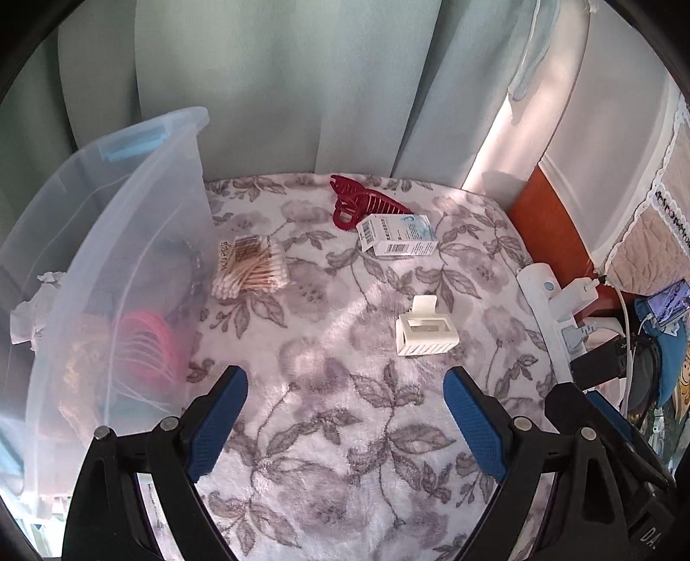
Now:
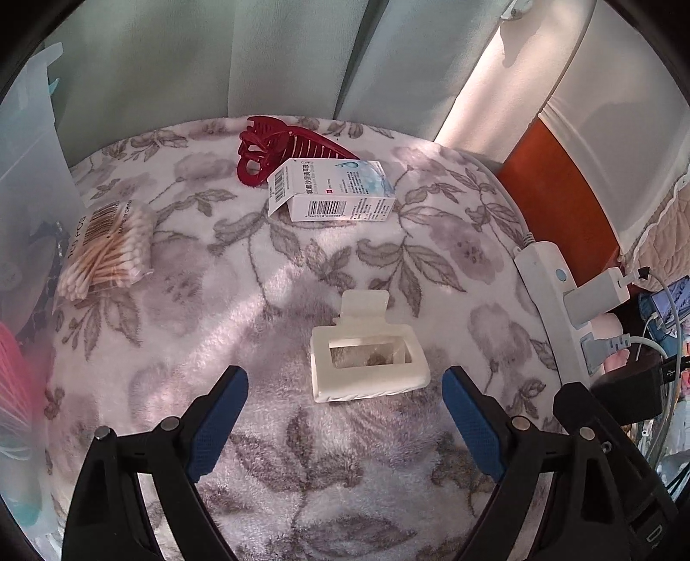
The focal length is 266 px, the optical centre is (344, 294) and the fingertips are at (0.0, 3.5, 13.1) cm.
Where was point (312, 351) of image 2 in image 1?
[397, 327]
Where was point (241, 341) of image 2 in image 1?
[355, 324]
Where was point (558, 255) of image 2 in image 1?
[549, 272]
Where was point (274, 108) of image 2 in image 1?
[348, 168]
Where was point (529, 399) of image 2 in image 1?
[525, 367]
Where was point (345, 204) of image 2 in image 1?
[408, 246]
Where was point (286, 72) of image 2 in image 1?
[359, 143]
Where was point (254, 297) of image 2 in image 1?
[360, 300]
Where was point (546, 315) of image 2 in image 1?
[538, 313]
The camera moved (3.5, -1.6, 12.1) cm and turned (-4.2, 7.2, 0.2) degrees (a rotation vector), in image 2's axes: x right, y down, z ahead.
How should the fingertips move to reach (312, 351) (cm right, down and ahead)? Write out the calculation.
In image 1: (397, 327)
Lens distortion: small
Corrected for the turn = (397, 327) rotated by (4.2, -7.2, -0.2) degrees = (363, 307)
Disparity in x = 363 - 312 = 51 px
Pixels from centre = 363 - 344 = 19 px
Depth = (focal length * move right - pixels from centre * move ahead) / disparity = (266 * 3.5 - 19 * 12.1) / 51 = (931 - 229.9) / 51 = 701.1 / 51 = 13.7 cm
Right of the camera = (x - centre x) * depth / focal length = (312 - 344) * 13.7 / 266 = -1.6 cm
Down from the camera = (y - centre y) * depth / focal length = (351 - 294) * 13.7 / 266 = 2.9 cm
From the fingertips = (right, down, depth) - fingertips = (-1.6, 2.9, 13.7) - (0.0, 3.5, 13.1) = (-1.6, -0.6, 0.6) cm
Between the fingers? maybe
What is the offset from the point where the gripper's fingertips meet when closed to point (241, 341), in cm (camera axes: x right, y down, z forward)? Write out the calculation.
In image 1: (355, 324)
Lens distortion: too large to triangulate
Depth by eye ≈ 13.6 cm
Right of the camera ≈ -5.6 cm
Down from the camera ≈ 2.6 cm
From the fingertips = (right, down, depth) - fingertips = (-5.6, 2.6, 13.6) - (0.0, 3.5, 13.1) = (-5.6, -0.9, 0.5) cm
Between the fingers? no
